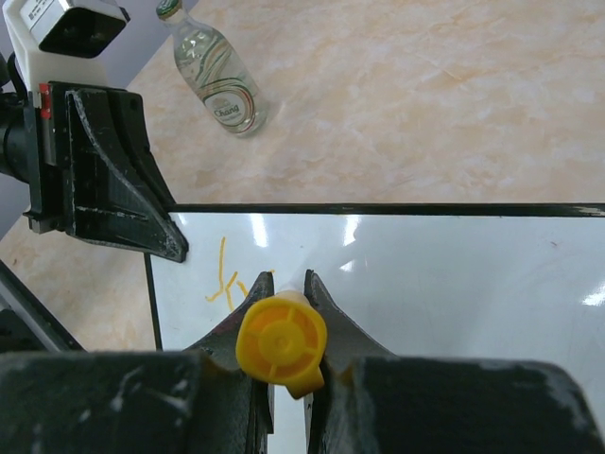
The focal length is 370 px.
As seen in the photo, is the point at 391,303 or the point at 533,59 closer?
the point at 391,303

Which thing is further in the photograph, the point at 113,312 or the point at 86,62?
the point at 113,312

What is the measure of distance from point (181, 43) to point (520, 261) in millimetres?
376

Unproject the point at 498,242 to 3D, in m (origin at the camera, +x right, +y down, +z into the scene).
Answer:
(0.085, 0.005, 0.160)

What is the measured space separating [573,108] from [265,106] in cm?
32.7

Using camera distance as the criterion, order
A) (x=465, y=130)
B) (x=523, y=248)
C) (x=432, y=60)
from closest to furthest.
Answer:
(x=523, y=248) < (x=465, y=130) < (x=432, y=60)

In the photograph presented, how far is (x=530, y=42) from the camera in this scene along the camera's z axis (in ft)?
1.249

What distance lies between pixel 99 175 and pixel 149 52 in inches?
23.84

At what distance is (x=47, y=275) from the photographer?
0.505 m

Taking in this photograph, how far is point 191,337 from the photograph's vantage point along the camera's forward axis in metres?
0.259

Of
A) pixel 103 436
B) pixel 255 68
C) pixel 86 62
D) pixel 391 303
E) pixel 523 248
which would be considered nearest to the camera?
pixel 103 436

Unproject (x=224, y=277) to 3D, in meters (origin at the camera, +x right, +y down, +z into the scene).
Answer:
(-0.050, 0.030, 0.238)

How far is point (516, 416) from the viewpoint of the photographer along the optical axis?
39 mm

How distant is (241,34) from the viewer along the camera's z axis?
60.8cm

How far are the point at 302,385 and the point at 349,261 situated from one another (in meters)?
0.118

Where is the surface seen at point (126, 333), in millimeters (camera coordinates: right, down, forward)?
(-194, 113, 405)

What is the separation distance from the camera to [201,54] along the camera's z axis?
38.7cm

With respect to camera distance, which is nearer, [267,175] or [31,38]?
[31,38]

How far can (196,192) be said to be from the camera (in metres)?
0.468

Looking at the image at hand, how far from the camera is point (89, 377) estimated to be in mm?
40

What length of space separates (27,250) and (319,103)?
484 millimetres

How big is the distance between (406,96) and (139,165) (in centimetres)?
29.4

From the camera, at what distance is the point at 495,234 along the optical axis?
0.526ft
